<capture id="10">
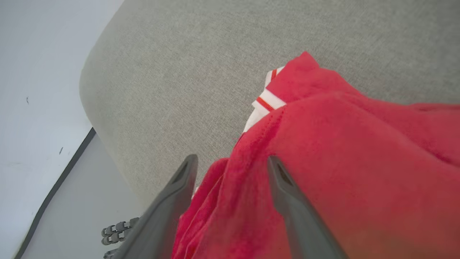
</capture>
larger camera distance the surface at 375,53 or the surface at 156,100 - The surface at 156,100
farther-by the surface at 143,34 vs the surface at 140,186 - 1.9in
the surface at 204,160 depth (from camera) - 6.6in
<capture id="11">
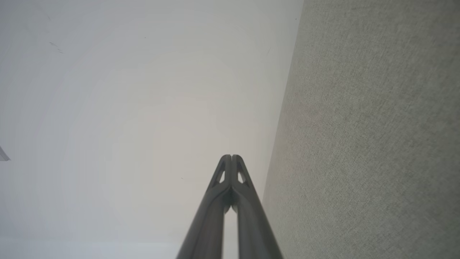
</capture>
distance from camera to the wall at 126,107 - 20.5in
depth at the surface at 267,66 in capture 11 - 20.0in
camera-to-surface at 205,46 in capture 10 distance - 7.7in
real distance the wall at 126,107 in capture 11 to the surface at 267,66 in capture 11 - 17.0in
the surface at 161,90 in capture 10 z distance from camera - 8.4in
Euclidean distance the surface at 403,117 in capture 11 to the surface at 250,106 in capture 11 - 17.0in
